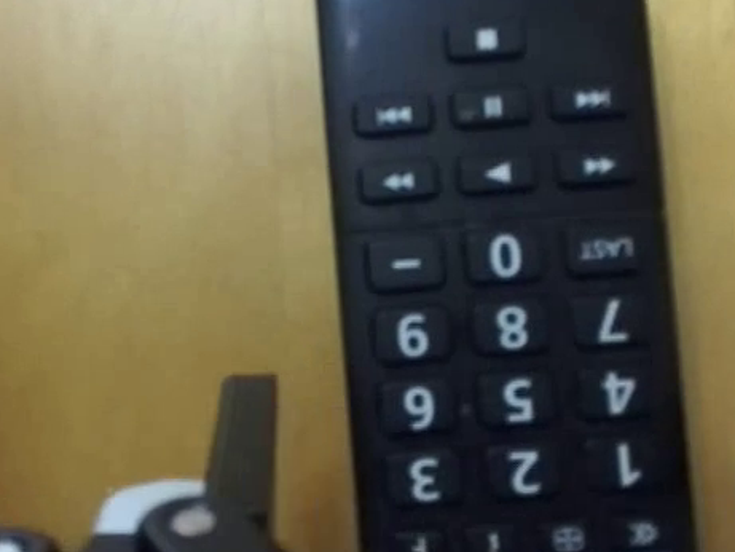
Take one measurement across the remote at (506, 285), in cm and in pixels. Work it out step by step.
True size ≈ 4.8 cm
Endpoints: (340, 301), (668, 271)
Apparent size = √((668 − 340)² + (301 − 271)²) = 329 px
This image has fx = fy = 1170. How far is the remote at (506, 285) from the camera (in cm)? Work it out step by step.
Depth = focal length × true size / apparent size = 1170 × 4.8 / 329 = 17.1 cm
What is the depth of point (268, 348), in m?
0.197
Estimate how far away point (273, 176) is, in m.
0.199
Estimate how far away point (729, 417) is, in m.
0.193
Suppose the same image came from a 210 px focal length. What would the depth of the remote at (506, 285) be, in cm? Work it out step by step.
Depth = focal length × true size / apparent size = 210 × 4.8 / 329 = 3.1 cm
